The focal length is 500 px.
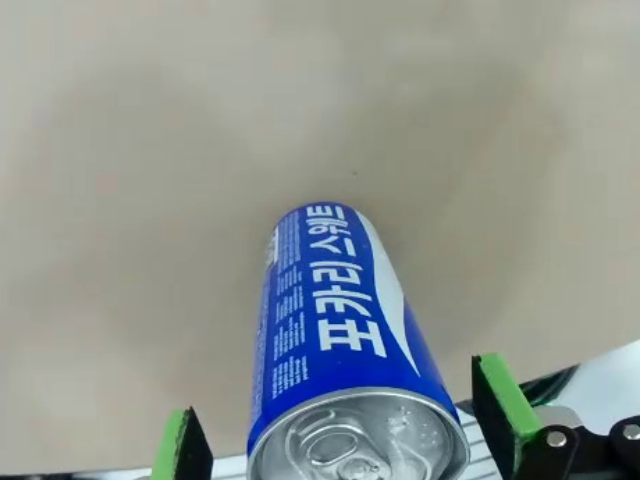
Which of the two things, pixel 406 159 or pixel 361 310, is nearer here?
pixel 361 310

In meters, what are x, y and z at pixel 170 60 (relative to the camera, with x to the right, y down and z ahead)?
(-0.062, -0.076, 0.195)

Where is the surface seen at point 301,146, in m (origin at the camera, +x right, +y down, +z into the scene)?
(-0.008, -0.040, 0.215)

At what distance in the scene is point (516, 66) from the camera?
0.681ft

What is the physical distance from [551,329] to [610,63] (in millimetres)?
150

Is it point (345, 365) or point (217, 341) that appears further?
point (217, 341)

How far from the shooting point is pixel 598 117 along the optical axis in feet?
0.720

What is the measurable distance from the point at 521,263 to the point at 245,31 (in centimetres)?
17.5

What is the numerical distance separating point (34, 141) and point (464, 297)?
0.224 meters

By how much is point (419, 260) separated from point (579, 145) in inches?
3.95

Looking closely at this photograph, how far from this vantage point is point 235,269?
0.769ft

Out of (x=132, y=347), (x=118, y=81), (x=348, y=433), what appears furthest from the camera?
(x=132, y=347)

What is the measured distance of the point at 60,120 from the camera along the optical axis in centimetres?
20.0

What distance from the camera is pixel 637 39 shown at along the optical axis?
0.205 metres

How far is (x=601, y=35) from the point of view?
8.01 inches

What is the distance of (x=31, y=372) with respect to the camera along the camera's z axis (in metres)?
0.249

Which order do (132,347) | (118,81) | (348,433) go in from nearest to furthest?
(348,433), (118,81), (132,347)

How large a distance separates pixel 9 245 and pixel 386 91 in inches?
7.75

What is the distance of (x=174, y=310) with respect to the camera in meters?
0.240

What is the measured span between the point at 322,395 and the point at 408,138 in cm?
14.0

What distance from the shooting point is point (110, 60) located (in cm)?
19.2

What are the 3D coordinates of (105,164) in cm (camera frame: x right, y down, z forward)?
(-9.6, -3.4, 20.9)

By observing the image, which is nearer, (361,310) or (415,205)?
(361,310)
